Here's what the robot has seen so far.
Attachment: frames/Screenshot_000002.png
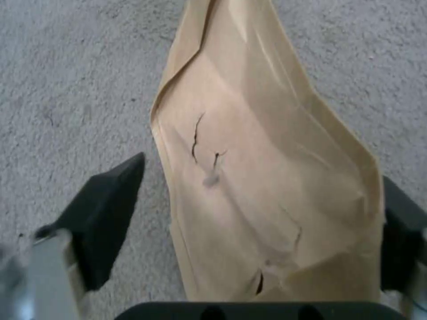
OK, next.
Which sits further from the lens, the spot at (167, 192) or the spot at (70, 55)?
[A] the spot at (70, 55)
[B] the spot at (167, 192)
[A] the spot at (70, 55)

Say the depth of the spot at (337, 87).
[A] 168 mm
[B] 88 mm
[A] 168 mm

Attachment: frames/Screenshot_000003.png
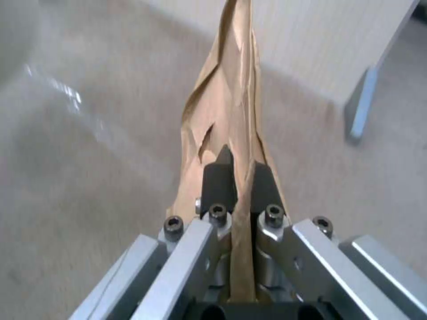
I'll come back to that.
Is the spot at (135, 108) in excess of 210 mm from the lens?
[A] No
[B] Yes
[B] Yes

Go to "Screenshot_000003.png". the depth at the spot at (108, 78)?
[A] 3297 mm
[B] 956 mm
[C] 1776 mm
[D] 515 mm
[D] 515 mm

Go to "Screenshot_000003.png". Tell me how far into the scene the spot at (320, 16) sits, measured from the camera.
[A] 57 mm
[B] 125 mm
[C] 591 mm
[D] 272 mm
[C] 591 mm

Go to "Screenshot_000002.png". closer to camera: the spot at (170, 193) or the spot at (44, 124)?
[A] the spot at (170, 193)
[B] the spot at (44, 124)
[A] the spot at (170, 193)

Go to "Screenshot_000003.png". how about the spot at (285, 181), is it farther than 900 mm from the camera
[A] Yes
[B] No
[B] No

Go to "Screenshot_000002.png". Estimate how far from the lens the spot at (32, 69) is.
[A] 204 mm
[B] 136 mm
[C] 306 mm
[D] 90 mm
[A] 204 mm

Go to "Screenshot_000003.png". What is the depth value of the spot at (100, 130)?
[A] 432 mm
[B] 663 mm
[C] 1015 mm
[A] 432 mm

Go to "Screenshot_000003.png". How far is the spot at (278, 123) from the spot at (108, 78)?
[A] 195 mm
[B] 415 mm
[B] 415 mm

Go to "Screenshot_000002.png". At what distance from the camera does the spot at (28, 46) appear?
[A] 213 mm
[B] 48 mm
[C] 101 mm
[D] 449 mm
[A] 213 mm

